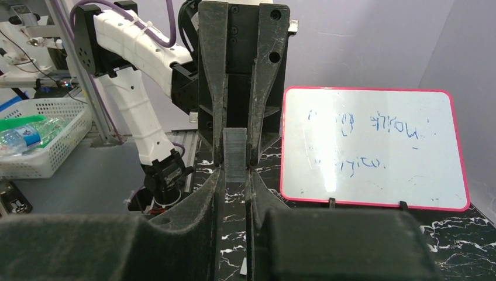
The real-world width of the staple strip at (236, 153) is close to 0.5 inches.
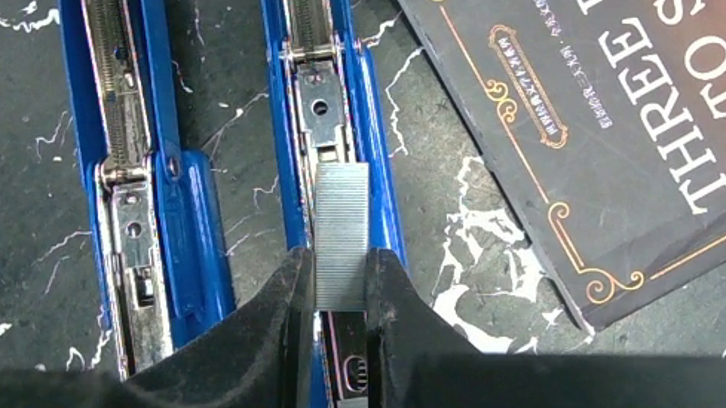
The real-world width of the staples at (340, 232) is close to 0.5 inches.
